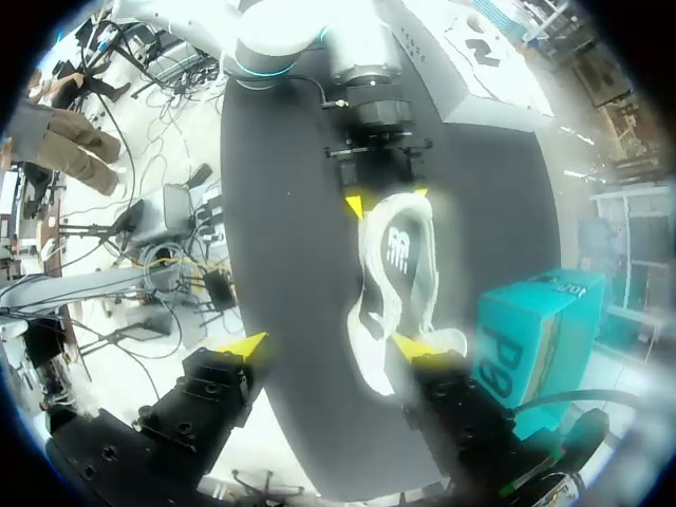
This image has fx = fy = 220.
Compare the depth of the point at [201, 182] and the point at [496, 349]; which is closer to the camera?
The point at [496, 349]
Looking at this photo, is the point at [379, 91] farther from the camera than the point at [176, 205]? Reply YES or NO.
NO
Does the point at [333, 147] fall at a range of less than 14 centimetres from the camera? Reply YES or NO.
NO
